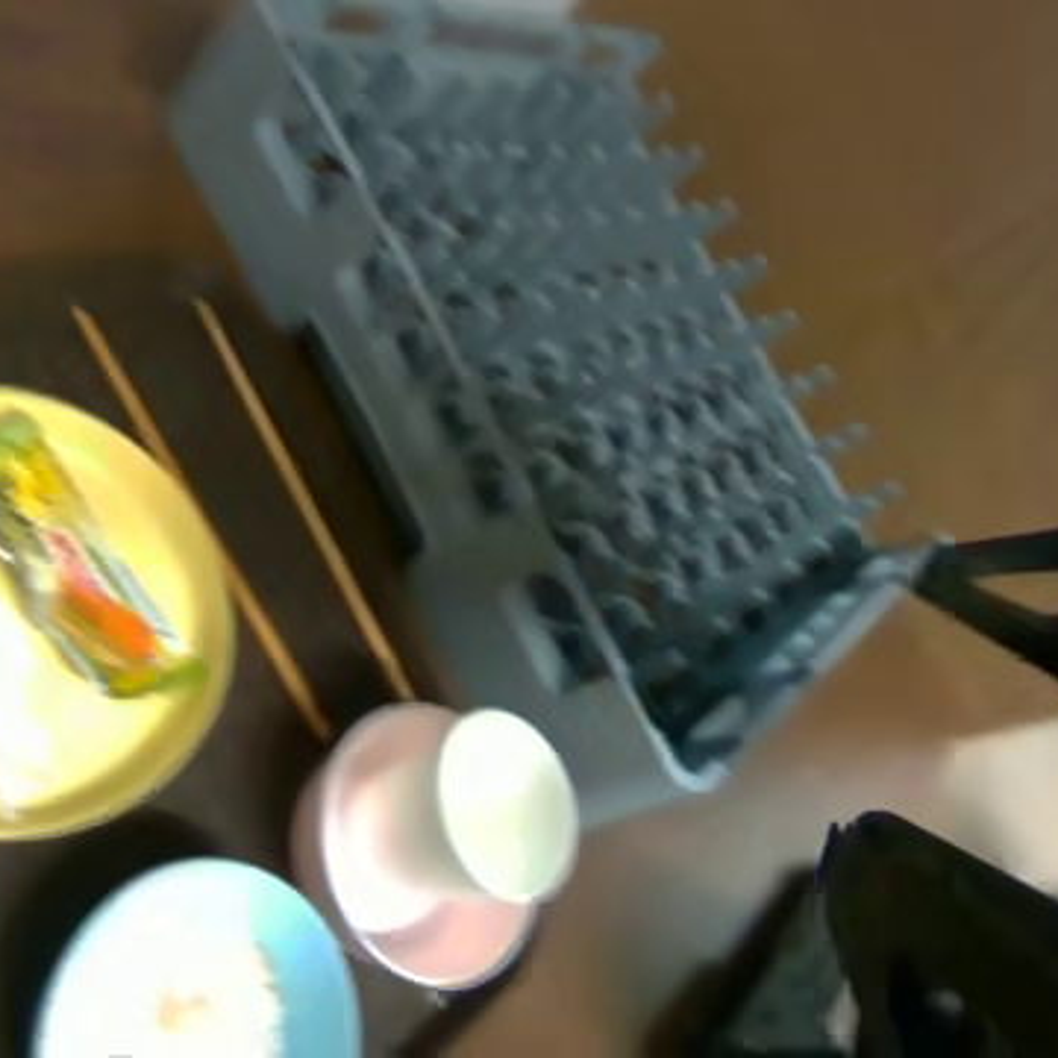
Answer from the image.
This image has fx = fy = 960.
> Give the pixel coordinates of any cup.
[501, 800]
